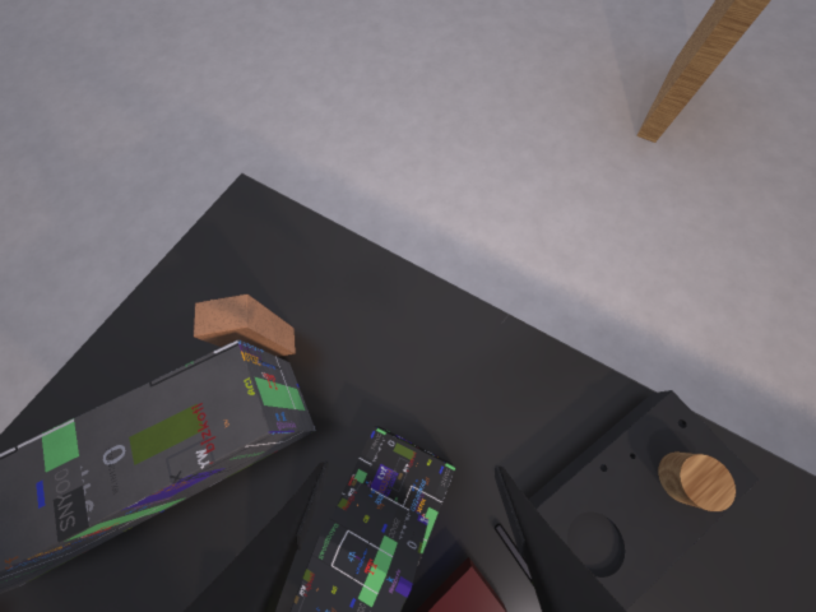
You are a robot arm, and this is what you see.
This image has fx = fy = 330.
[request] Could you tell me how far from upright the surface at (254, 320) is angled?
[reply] 0 deg
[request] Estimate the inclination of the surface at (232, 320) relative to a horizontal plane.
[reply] 0 deg
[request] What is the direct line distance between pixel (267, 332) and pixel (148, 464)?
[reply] 11 centimeters
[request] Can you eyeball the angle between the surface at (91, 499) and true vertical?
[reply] 90 deg
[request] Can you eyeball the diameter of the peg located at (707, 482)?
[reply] 3 centimeters
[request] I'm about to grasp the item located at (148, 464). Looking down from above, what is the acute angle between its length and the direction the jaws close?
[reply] 28 deg
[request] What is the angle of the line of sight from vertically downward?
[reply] 20 deg
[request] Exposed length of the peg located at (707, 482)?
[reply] 2 centimeters
